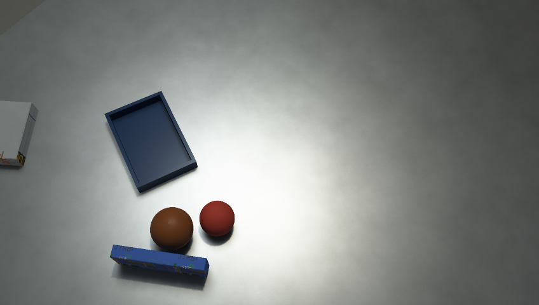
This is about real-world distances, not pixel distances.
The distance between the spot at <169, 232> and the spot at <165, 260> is 29 mm.
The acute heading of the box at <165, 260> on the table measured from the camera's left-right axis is 8°.
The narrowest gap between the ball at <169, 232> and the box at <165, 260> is 6 mm.
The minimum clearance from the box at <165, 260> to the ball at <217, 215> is 30 mm.
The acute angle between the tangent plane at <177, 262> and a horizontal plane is 1°.
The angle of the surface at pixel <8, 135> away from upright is 90°.
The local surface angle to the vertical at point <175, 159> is 90°.
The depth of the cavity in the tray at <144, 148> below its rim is 14 mm.
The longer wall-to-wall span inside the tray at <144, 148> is 98 mm.
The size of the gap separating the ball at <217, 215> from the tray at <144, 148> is 54 mm.
